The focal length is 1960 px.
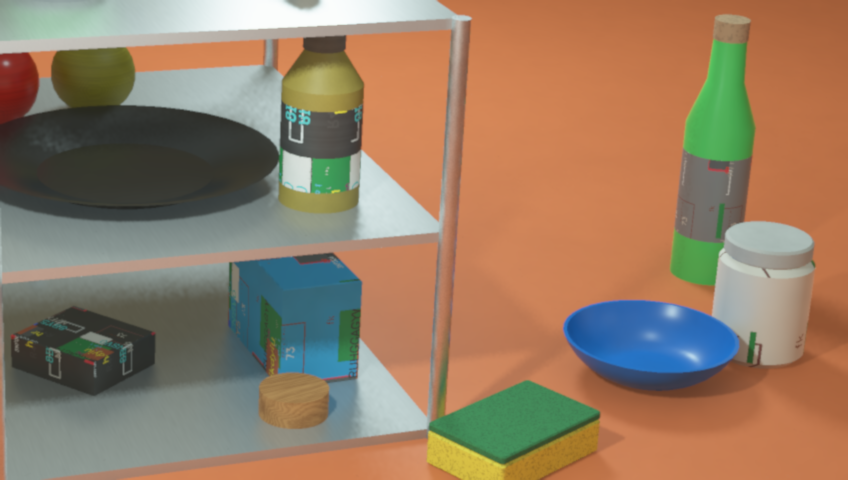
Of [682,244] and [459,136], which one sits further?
[682,244]

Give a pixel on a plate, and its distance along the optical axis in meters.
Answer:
[131, 156], 1.449 meters

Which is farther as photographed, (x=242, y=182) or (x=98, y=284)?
(x=98, y=284)

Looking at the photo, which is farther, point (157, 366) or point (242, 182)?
point (157, 366)

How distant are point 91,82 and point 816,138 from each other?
905mm

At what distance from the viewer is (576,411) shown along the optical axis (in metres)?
1.390

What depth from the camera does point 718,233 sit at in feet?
5.546

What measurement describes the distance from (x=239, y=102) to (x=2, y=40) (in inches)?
16.60

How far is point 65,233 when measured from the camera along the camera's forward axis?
1.311 metres

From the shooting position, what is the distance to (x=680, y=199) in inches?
67.01

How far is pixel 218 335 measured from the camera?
1.536 m

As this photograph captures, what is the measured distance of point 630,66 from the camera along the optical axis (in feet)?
7.657

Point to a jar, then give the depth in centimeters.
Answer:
[765,291], 152.2 centimeters

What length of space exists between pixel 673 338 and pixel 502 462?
11.69 inches

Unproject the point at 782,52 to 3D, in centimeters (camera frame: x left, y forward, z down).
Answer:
(-44.5, 242.9, -23.2)

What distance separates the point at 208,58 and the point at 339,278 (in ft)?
2.870

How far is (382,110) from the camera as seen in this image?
6.960 feet

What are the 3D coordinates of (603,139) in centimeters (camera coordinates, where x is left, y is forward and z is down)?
(-19.0, 207.0, -10.6)

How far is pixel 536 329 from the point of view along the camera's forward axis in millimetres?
1600
